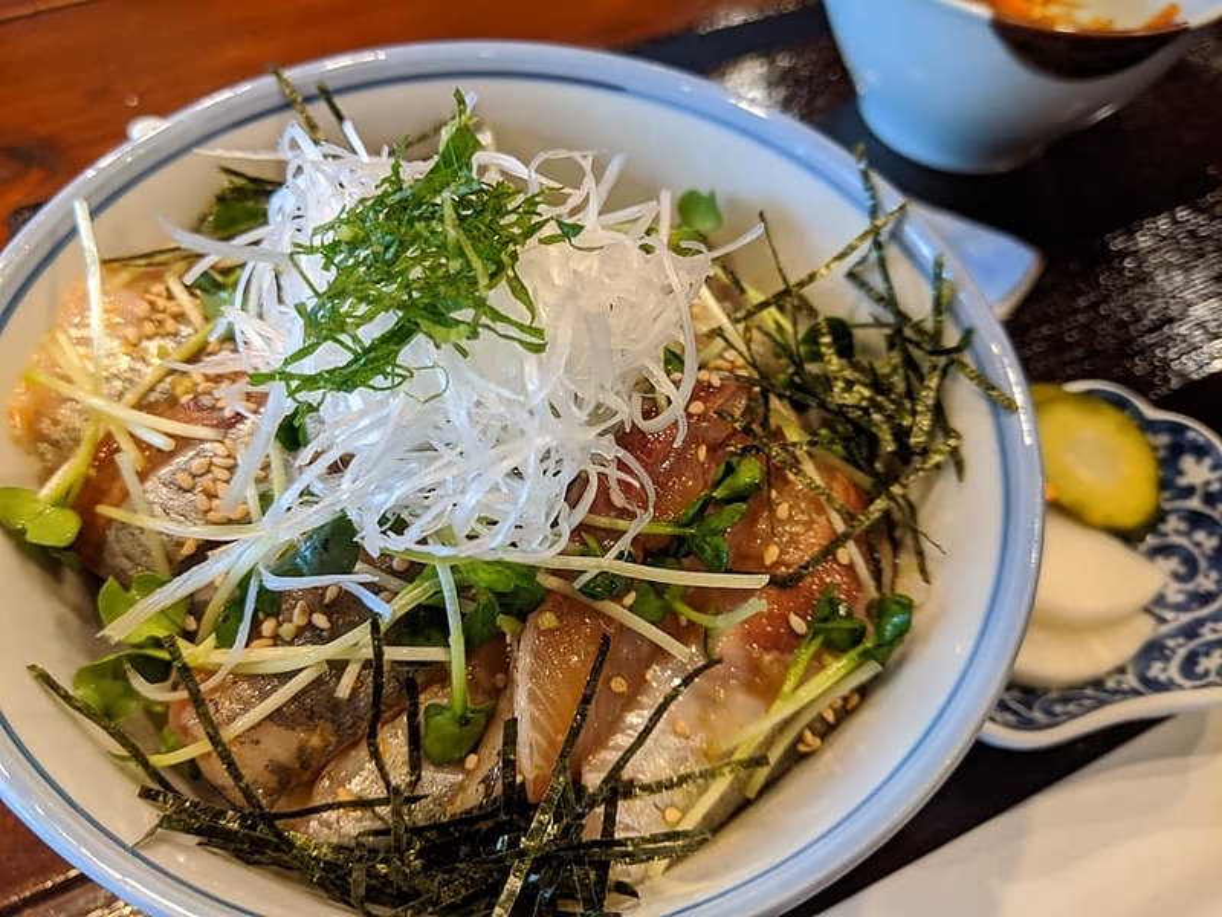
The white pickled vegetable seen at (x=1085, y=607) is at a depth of 0.289 m.
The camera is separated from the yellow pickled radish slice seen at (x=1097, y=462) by 0.307 m.
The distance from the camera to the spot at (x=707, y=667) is 0.245 m.
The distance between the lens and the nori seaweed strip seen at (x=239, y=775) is 0.234 m.
